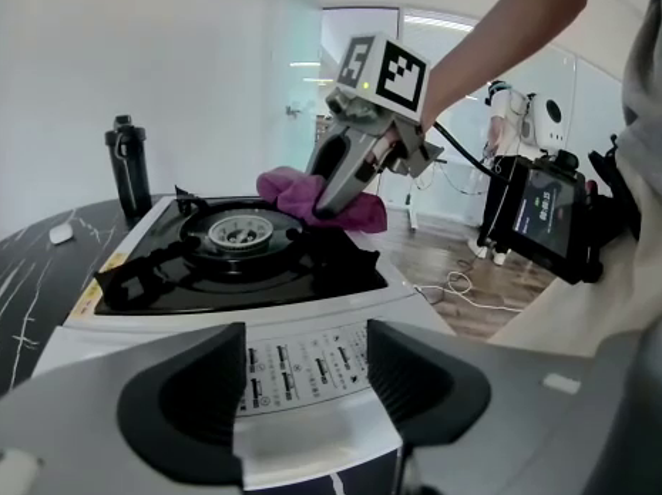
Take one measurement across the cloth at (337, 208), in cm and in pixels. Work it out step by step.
True span ~ 16.5 cm
Endpoints: (257, 182), (387, 225)
Apparent span = sqrt((387 - 257)**2 + (225 - 182)**2) = 137 px
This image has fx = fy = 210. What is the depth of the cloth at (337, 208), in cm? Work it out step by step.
Distance = focal length * true span / apparent span = 210 * 16.5 / 137 = 25.3 cm
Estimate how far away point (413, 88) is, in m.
0.17
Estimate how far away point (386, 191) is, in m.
2.60
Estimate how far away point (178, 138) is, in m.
1.00
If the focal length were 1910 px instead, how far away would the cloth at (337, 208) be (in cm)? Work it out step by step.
Distance = focal length * true span / apparent span = 1910 * 16.5 / 137 = 230.0 cm
